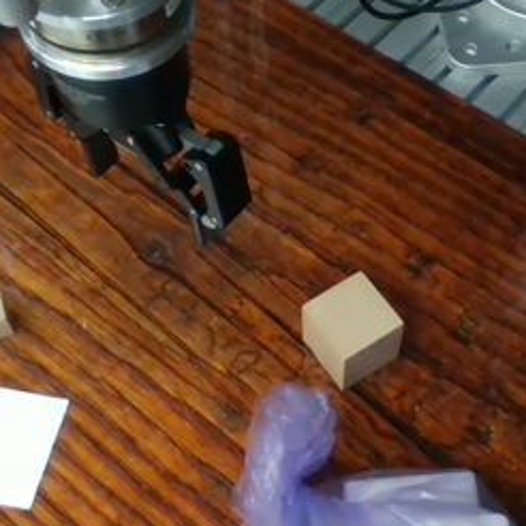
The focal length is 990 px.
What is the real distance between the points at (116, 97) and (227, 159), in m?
0.072
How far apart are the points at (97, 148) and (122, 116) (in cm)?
12.3
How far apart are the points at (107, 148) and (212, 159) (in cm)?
13.8
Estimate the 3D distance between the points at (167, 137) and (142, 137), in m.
0.021
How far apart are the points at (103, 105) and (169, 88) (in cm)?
3.6
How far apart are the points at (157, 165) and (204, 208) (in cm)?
3.9
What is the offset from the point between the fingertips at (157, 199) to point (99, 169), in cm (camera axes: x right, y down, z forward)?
-3.9, -2.0, 0.4
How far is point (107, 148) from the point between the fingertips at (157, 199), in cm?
4.7
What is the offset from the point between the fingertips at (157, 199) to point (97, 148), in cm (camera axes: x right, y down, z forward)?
-3.7, -3.2, -1.0
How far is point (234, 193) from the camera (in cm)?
58.5
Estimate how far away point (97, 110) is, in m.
0.521
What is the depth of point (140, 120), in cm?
53.0
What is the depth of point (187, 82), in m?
0.544
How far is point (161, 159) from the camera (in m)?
0.575
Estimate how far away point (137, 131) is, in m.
0.561
